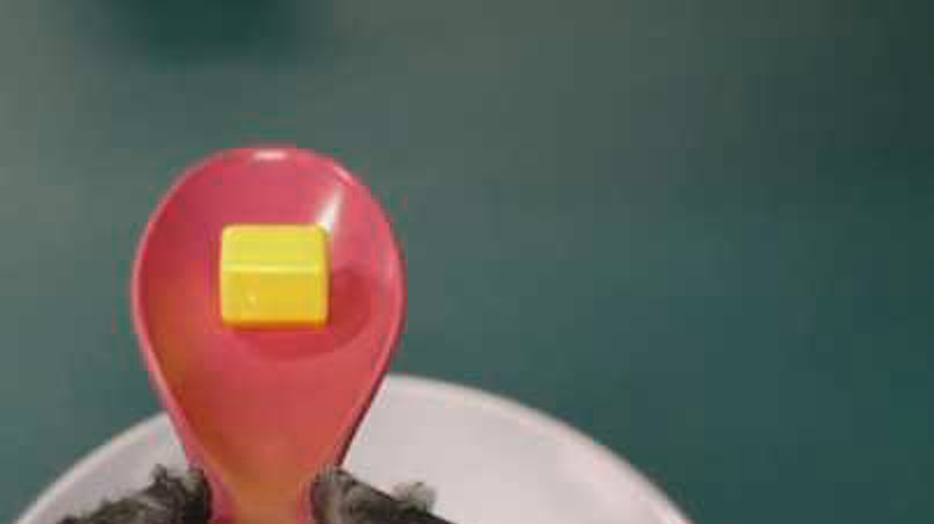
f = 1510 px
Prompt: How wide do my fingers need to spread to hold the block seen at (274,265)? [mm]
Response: Approx. 14 mm.

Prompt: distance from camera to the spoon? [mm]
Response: Approx. 181 mm.

